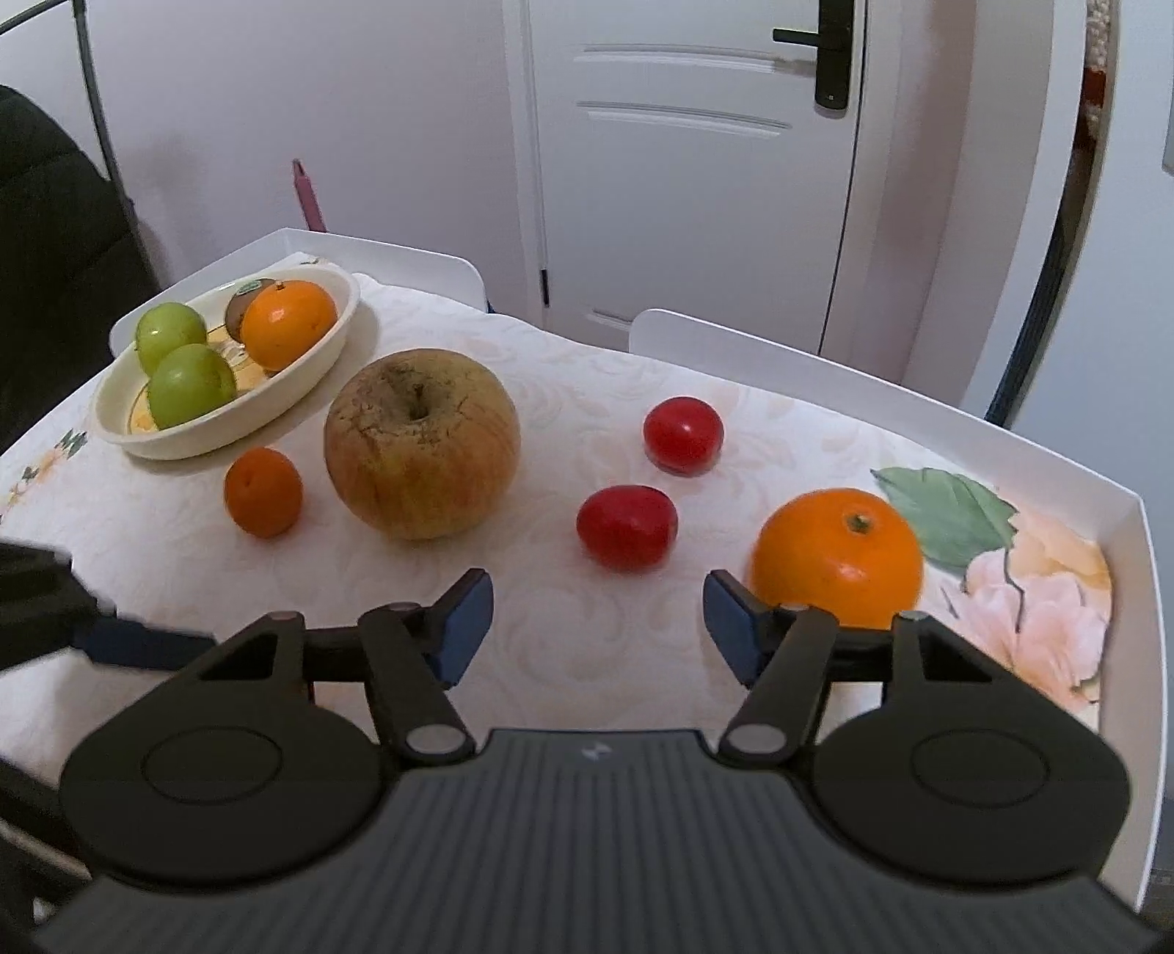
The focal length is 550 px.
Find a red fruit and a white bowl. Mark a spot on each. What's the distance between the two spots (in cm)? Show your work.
Red fruit: pixel (682, 428), depth ≈ 21.8 cm
White bowl: pixel (258, 398), depth ≈ 23.1 cm
Offset in the image plane ≈ 20.0 cm
Depth offset = 23.1 - 21.8 = 1.3 cm
Total distance = √(offset in the image plane² + depth offset²) = √(20.0² + 1.3²) = 20.0 cm
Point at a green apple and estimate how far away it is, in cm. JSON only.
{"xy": [193, 379], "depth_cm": 21.7}
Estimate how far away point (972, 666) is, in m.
0.066
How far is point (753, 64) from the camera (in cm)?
81.6
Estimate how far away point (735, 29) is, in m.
0.783
